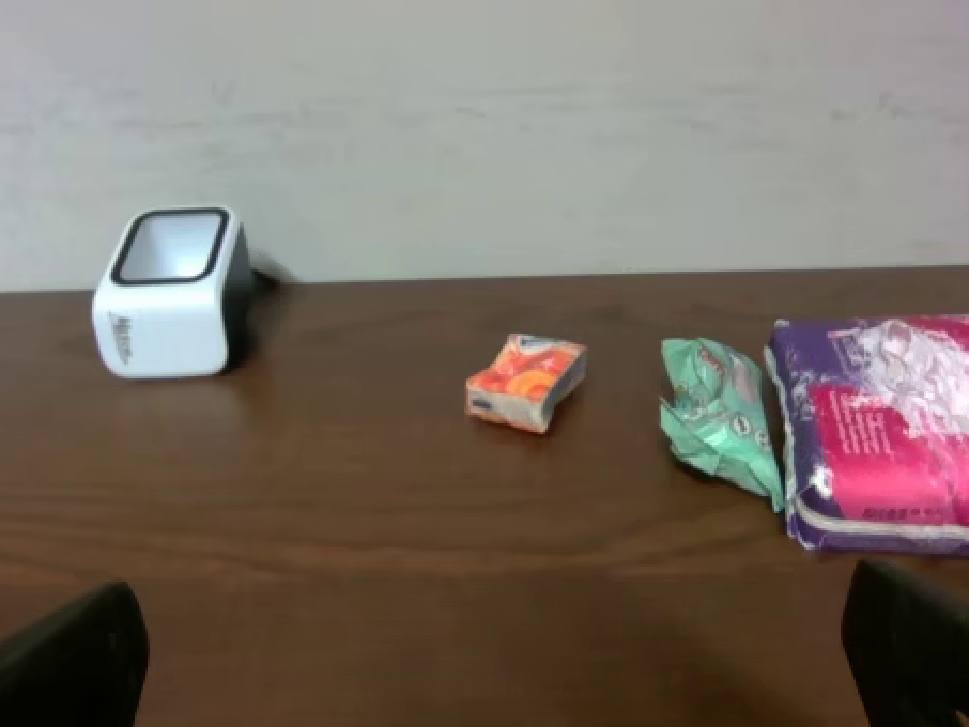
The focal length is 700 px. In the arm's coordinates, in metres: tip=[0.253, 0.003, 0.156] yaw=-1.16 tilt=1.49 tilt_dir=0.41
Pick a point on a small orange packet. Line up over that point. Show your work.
Small orange packet: at (535, 373)
Going straight down, the gripper lands: below the image
Error right in the image ≈ 0.028 m
Error up in the image ≈ 0.298 m
Image right, in the arm's axes = (cos(yaw), sin(yaw)) = (cos(-1.16), sin(-1.16)) = (0.399, -0.917)
Image up, in the arm's axes = (-sin(yaw), cos(yaw)) = (0.917, 0.399)
Move = error right * image right + error up * image up = 0.028 * (0.399, -0.917) + 0.298 * (0.917, 0.399) = (0.284, 0.093) m
New position = tip + move = (0.253, 0.003) + (0.284, 0.093) = (0.537, 0.096) m
Length of the move = sqrt(0.284^2 + 0.093^2) = 0.299 m
Lined up to begin with (within 0.02 m)? 0.299 >= 0.02, so no
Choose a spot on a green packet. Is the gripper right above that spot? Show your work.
Green packet: at (715, 415)
Going straight down, the gripper lands: below the image
Error right in the image ≈ 0.117 m
Error up in the image ≈ 0.239 m
Image right, in the arm's axes = (cos(yaw), sin(yaw)) = (cos(-1.16), sin(-1.16)) = (0.399, -0.917)
Image up, in the arm's axes = (-sin(yaw), cos(yaw)) = (0.917, 0.399)
Move = error right * image right + error up * image up = 0.117 * (0.399, -0.917) + 0.239 * (0.917, 0.399) = (0.266, -0.012) m
New position = tip + move = (0.253, 0.003) + (0.266, -0.012) = (0.519, -0.009) m
Length of the move = sqrt(0.266^2 + (-0.012)^2) = 0.266 m
Lined up (within 0.02 m)? 0.266 >= 0.02, so no
